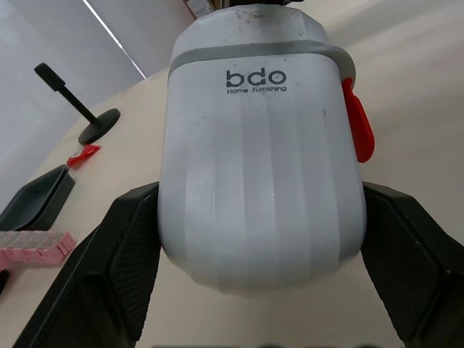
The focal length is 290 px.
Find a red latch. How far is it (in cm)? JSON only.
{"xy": [361, 130], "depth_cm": 10.5}
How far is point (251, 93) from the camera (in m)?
0.084
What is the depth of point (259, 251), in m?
0.069
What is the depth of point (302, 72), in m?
0.088
